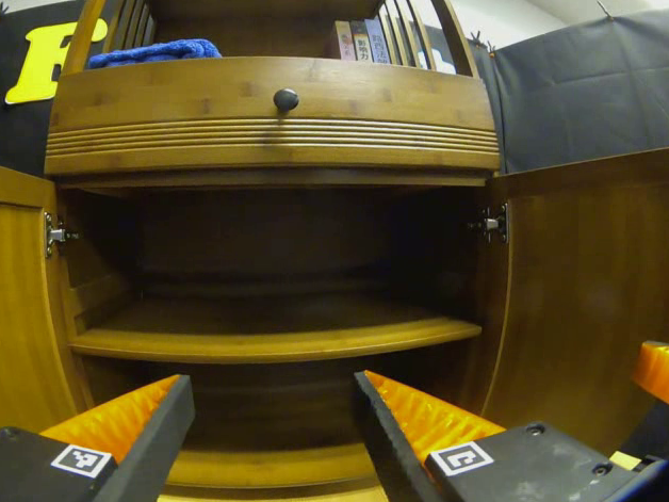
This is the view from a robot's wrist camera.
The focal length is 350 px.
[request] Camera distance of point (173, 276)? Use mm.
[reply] Roughly 683 millimeters.
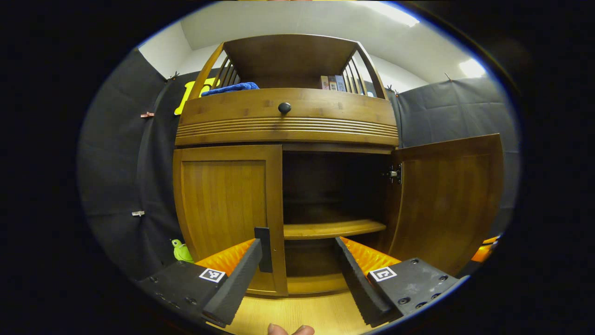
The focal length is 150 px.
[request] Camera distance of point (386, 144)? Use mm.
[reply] Roughly 306 millimeters.
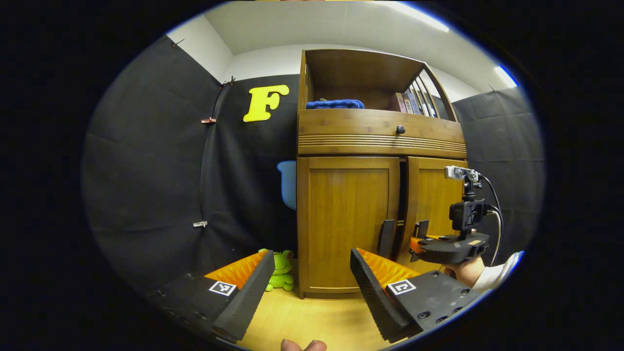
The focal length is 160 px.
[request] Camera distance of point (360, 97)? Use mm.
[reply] Roughly 796 millimeters.
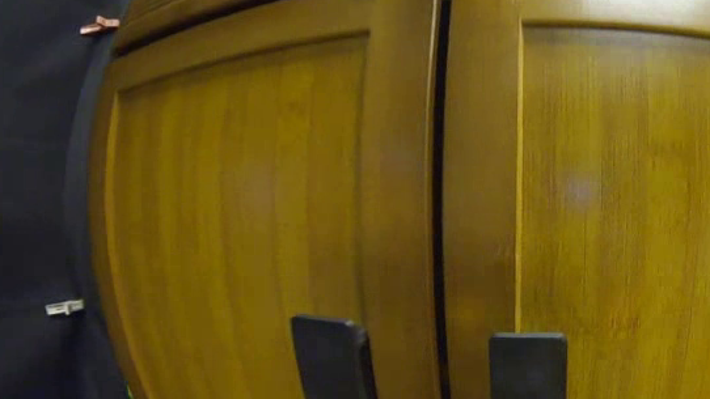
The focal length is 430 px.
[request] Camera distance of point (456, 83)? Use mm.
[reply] Roughly 175 millimeters.
